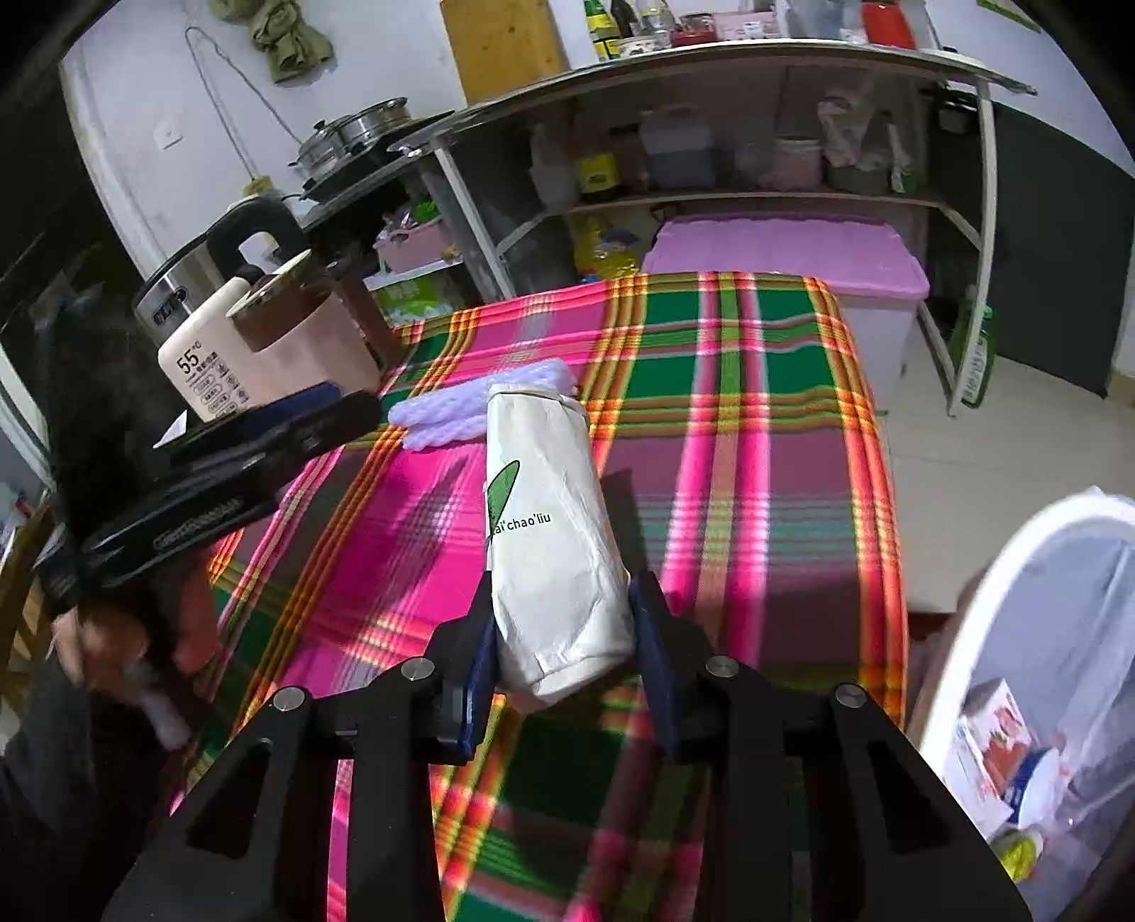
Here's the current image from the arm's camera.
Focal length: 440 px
The true width of the white paper bag at (561, 606) is 3.3 centimeters.
